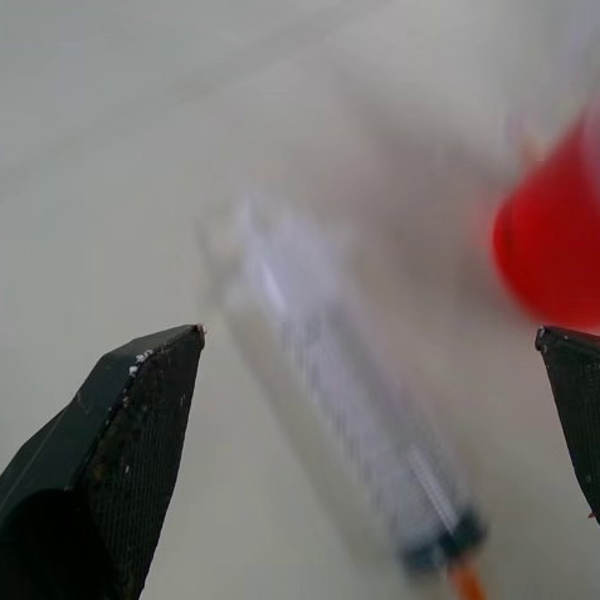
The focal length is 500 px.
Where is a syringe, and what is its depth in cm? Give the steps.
Location: (394, 452)
Opposite edges: (331, 426), (403, 386)
Size in pixels = sqrt((403 - 331)**2 + (426 - 386)**2) = 82 px
Physical size ~ 2.9 cm
Depth = focal length * physical size / size in pixels = 500 * 2.9 / 82 = 17.7 cm
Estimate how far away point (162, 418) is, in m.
0.077
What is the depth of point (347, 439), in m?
0.171
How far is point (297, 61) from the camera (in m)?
0.250
